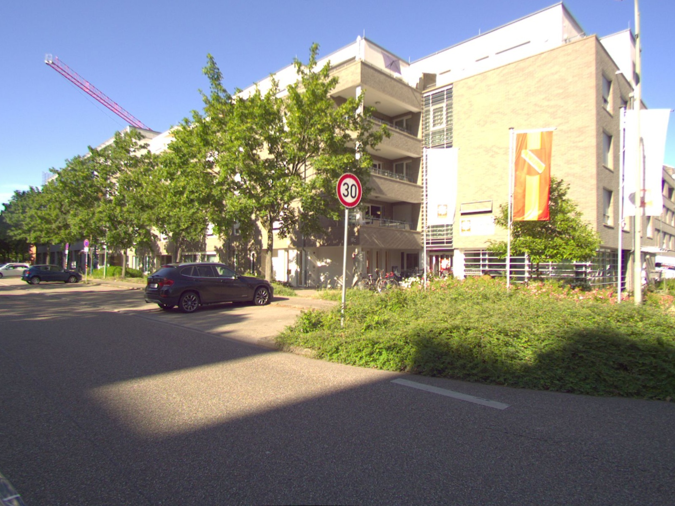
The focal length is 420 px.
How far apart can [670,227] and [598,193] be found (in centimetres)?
4047

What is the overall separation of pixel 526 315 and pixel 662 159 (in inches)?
372

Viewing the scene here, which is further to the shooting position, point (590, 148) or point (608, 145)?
point (608, 145)

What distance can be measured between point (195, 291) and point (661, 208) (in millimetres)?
14007

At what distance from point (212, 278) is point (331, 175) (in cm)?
603

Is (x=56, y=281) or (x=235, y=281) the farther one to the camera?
(x=56, y=281)

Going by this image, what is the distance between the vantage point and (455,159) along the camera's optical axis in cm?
1735

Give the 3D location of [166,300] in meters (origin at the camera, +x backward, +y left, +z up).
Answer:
(-12.17, 5.08, -1.38)

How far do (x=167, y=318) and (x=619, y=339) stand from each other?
10.4 metres

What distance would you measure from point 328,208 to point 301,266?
564 cm

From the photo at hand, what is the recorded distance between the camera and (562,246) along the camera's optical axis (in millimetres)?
15607

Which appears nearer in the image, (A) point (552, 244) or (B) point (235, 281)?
(B) point (235, 281)

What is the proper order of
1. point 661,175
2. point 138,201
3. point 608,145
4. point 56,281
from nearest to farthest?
point 661,175 → point 608,145 → point 138,201 → point 56,281

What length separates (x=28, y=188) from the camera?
48.8m

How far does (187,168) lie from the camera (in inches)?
681

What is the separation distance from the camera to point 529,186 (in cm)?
1485

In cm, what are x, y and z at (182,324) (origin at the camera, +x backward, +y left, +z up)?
(-1067, 400, -179)

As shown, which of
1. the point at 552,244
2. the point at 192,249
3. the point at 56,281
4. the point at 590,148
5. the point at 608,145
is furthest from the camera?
the point at 192,249

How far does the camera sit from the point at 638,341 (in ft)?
19.6

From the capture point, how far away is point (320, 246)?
24560mm

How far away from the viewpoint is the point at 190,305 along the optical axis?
1269cm

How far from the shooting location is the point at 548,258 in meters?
15.6

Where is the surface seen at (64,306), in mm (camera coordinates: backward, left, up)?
(-15344, 10359, -1986)
